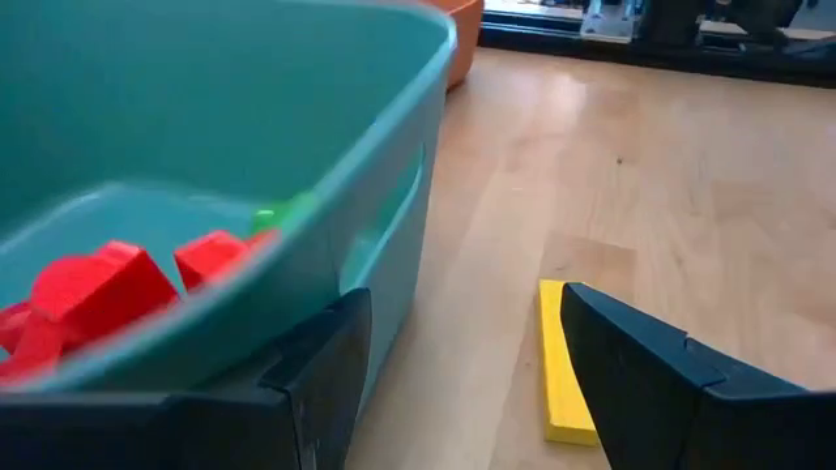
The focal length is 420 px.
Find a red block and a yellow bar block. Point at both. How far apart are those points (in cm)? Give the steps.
Red block: pixel (99, 289), depth ≈ 13.3 cm
Yellow bar block: pixel (570, 428), depth ≈ 15.4 cm
Difference in the image plane ≈ 16.5 cm
Depth difference = 15.4 - 13.3 = 2.1 cm
Straight-line distance = sqrt(difference in the image plane^2 + depth difference^2) = sqrt(16.5^2 + 2.1^2) = 16.6 cm
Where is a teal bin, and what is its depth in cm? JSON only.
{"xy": [196, 110], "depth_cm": 23.6}
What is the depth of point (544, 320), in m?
0.188
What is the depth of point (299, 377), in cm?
6.3
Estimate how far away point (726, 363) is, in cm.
6.4
